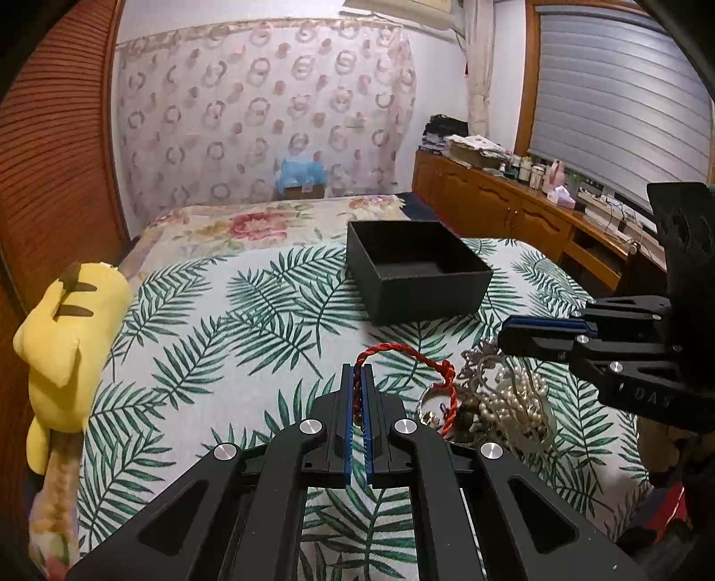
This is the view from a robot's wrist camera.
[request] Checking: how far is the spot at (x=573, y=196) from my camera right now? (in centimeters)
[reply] Depth: 118.5 centimeters.
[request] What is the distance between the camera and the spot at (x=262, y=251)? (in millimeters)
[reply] It's 358 millimeters away.
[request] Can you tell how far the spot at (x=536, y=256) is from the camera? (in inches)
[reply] Looks like 17.2 inches.
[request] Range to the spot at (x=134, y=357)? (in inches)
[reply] 7.9 inches.
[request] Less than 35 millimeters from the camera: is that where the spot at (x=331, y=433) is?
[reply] no
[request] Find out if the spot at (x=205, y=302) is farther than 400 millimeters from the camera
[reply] no
